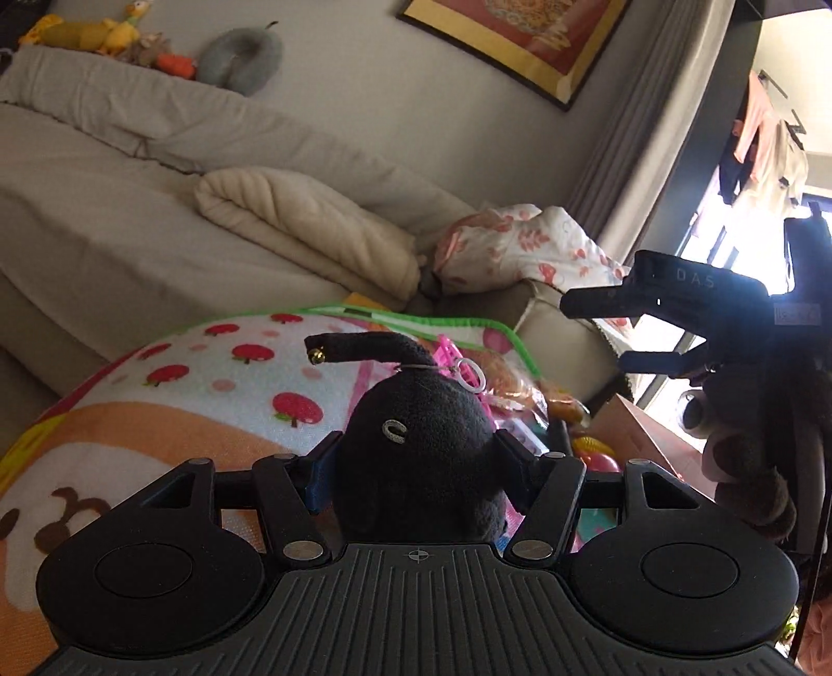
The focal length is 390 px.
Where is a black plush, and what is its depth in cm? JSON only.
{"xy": [426, 484], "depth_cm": 11.0}
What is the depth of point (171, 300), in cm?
45.7
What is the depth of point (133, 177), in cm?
61.0
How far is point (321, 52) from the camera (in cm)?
102.6
